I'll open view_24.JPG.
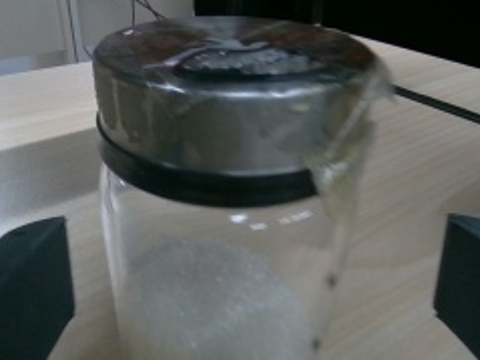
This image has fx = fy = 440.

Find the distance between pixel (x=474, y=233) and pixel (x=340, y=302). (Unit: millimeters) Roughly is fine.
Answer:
The distance is about 144 mm.
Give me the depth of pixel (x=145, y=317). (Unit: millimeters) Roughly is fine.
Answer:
125 mm from the camera.
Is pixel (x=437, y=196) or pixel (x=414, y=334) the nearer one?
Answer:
Pixel (x=414, y=334), it seems.
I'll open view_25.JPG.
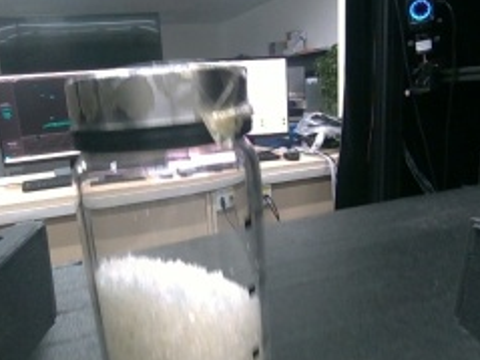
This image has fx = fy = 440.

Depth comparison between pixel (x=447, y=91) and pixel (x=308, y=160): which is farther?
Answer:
Pixel (x=308, y=160), by depth.
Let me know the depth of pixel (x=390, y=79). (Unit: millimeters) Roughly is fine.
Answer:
1250 mm, roughly.
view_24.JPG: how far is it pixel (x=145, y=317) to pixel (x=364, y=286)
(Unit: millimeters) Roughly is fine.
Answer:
Roughly 148 mm in a straight line.
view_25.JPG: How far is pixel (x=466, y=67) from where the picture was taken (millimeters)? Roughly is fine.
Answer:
Around 1180 mm.
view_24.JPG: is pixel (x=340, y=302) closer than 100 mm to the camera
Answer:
No.
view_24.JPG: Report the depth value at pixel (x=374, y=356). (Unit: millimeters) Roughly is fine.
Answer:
I'd estimate 197 mm.
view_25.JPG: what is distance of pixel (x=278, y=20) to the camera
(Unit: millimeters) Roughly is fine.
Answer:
Looks like 5027 mm.
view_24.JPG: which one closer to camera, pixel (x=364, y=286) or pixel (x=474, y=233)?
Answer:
Pixel (x=474, y=233) is closest.
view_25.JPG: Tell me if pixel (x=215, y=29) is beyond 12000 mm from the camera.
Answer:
No.
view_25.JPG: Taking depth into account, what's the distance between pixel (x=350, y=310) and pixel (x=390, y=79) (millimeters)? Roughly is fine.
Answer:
Somewhere around 1150 mm.
